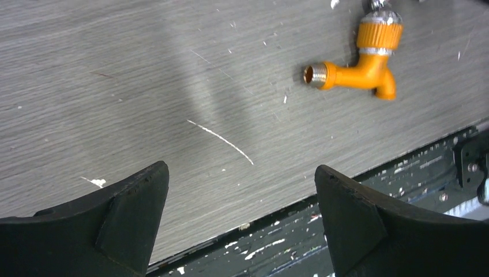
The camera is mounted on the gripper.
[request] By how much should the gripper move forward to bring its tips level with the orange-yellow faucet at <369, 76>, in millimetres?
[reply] Around 124 millimetres forward.
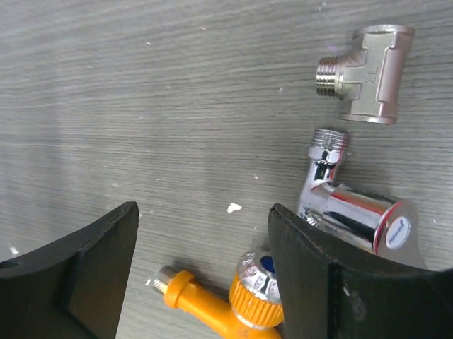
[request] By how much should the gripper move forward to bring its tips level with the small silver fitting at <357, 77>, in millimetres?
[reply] Around 44 millimetres forward.
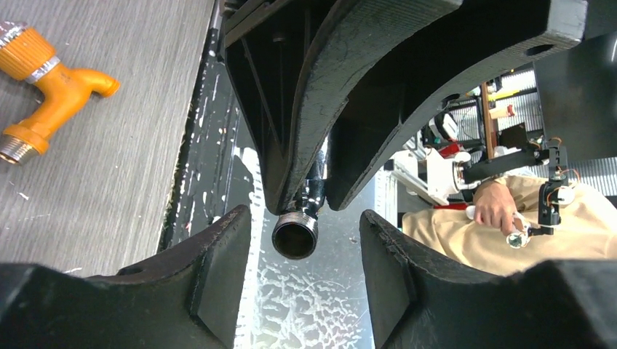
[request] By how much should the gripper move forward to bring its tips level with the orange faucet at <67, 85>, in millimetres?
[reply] Around 138 millimetres forward.
